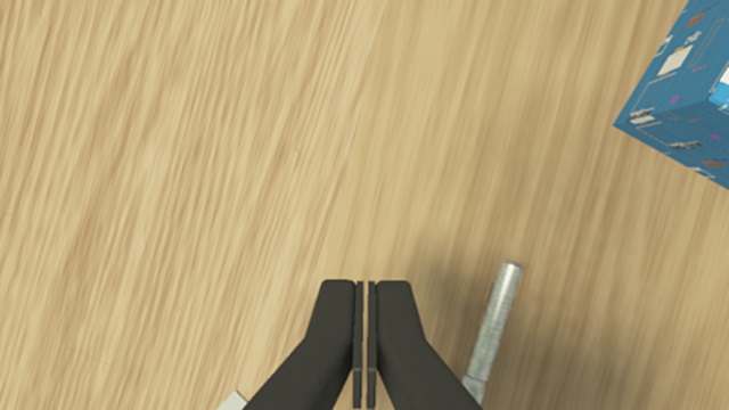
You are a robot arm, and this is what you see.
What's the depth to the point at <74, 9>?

Around 23.3 cm

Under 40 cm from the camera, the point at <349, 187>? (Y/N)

Y

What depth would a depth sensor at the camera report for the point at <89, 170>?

Around 23.6 cm

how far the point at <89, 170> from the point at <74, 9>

Around 7.3 cm

